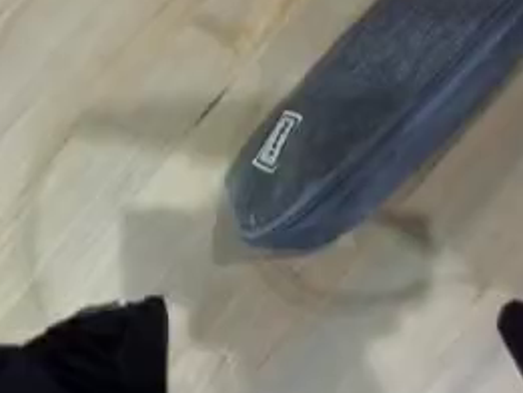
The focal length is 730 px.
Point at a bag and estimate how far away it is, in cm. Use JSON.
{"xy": [409, 73], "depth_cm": 38.3}
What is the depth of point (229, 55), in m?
0.470
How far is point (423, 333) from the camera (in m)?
0.474
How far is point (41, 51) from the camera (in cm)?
47.6
